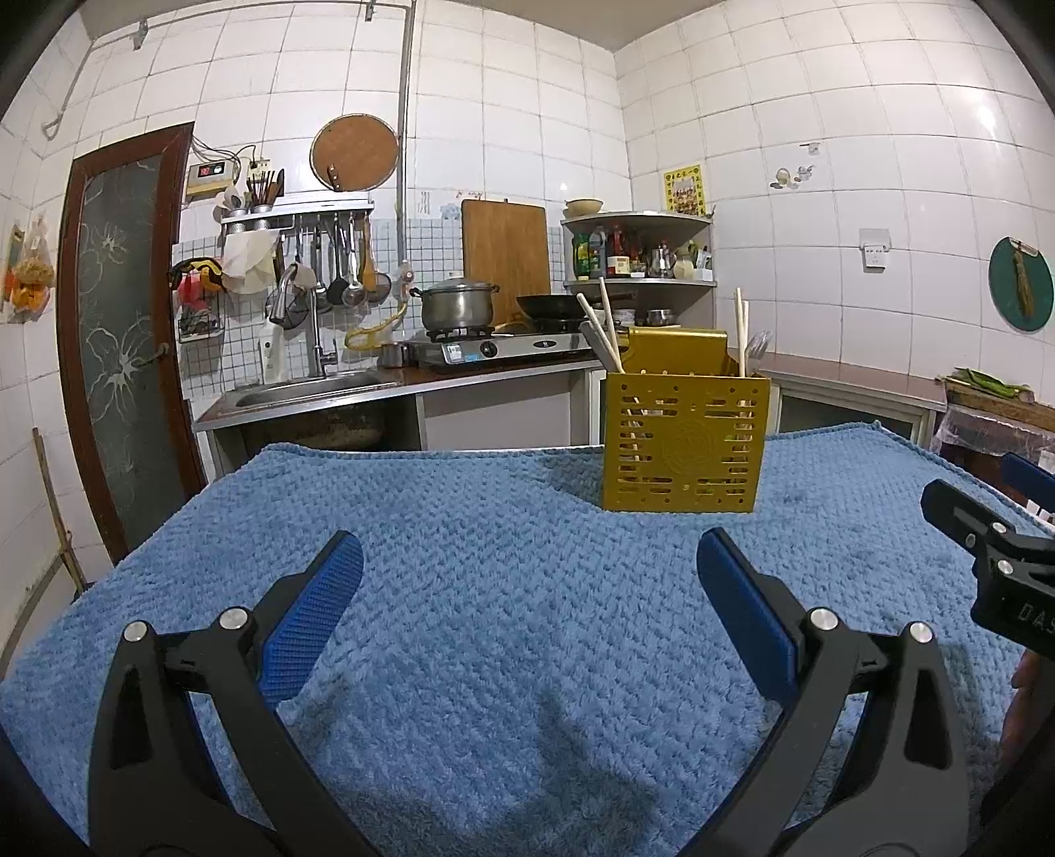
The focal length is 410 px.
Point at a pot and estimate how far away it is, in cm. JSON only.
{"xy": [452, 304], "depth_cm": 125.7}
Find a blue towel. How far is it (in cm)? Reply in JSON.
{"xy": [529, 676], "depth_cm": 18.7}
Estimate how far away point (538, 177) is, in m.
1.733
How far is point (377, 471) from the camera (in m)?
0.472
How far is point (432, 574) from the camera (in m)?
0.278
